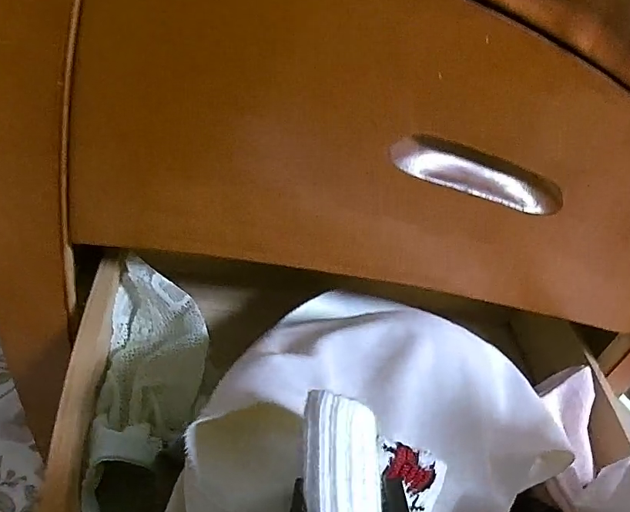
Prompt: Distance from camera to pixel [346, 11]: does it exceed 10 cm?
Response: yep

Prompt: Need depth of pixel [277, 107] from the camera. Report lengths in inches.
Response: approx. 7 in

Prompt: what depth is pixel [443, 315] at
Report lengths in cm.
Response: approx. 41 cm

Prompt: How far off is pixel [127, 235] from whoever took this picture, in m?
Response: approx. 0.21 m

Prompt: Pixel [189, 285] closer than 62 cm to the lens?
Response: yep

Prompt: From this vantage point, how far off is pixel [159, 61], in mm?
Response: approx. 166 mm

